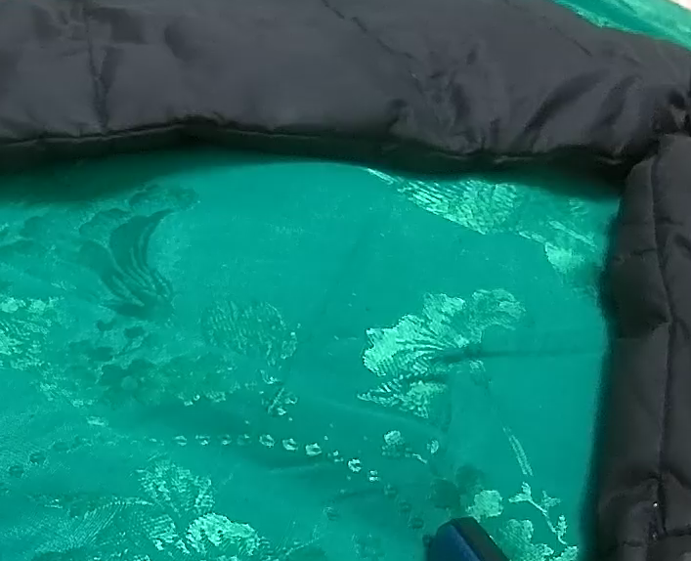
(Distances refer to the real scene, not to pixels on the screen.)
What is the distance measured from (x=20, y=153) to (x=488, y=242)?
138 millimetres

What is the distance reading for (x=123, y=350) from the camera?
12.8 cm

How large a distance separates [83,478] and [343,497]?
0.051 meters

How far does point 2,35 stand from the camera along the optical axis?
7.41 inches

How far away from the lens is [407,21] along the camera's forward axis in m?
0.227

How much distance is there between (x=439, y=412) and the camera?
13.0 cm

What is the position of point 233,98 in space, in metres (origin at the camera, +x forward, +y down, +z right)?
(0.175, -0.055, -0.031)

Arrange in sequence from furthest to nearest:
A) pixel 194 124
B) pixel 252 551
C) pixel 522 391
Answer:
1. pixel 194 124
2. pixel 522 391
3. pixel 252 551

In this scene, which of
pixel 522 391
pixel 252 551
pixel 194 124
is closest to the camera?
pixel 252 551

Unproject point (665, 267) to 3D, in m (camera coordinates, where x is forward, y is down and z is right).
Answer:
(0.154, -0.006, 0.092)

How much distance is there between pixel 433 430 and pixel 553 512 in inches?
1.30

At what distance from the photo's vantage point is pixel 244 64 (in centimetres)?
18.6

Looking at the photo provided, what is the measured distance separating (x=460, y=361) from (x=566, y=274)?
5.3cm

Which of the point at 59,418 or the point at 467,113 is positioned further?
the point at 467,113

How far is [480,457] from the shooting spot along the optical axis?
12.4 cm

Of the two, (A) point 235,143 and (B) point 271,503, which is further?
(A) point 235,143

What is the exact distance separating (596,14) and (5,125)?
1.665ft

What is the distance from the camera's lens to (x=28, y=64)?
0.573 feet

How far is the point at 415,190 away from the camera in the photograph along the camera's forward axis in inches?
7.24

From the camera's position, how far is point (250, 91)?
0.179 meters

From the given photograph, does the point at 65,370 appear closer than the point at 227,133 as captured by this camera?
Yes

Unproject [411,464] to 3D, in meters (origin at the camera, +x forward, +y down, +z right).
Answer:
(0.120, 0.037, 0.015)
